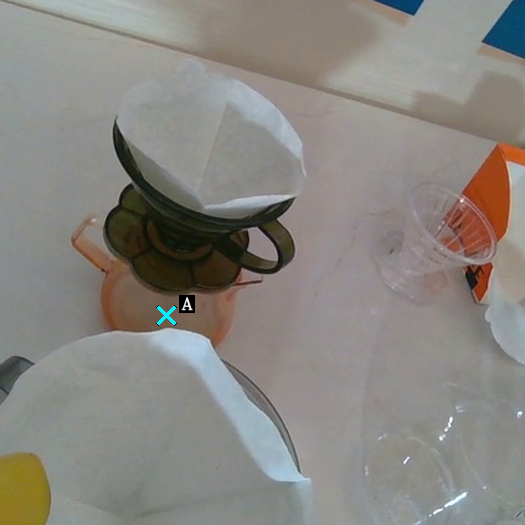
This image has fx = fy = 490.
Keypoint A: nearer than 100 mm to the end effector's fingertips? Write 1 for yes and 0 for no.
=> 0
